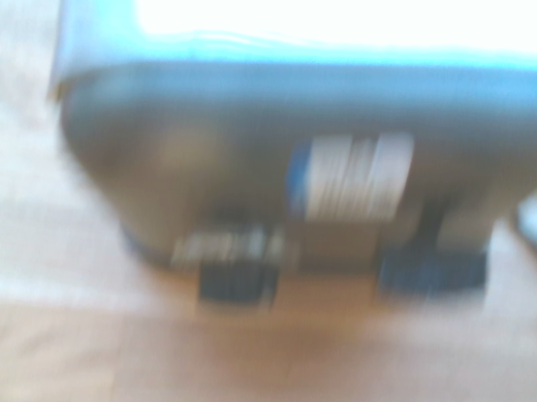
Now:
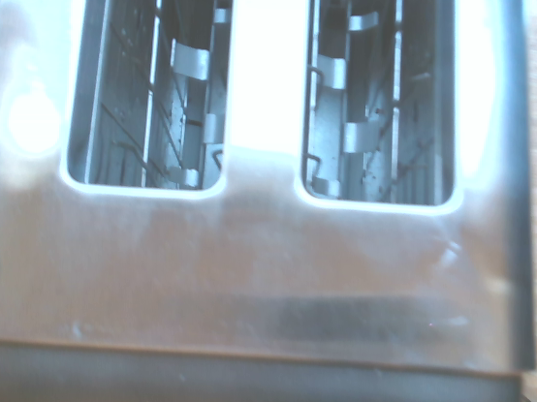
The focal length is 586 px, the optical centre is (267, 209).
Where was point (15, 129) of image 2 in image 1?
out of view
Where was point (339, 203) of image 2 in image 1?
out of view
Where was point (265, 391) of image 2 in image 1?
[364, 108]
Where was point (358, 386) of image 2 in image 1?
[450, 100]
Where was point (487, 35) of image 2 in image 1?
out of view
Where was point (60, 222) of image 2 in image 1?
out of view
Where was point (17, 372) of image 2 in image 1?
[133, 104]
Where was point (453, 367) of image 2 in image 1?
out of view
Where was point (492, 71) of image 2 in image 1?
out of view
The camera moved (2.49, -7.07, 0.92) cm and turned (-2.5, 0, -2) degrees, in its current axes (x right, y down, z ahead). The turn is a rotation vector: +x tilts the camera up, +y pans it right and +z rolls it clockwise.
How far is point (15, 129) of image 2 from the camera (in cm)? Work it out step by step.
Match in image 1: out of view, so can't triangulate
Estimated depth ≈ 14.2 cm
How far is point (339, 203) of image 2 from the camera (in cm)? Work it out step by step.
Match in image 1: out of view, so can't triangulate
Estimated depth ≈ 13.7 cm
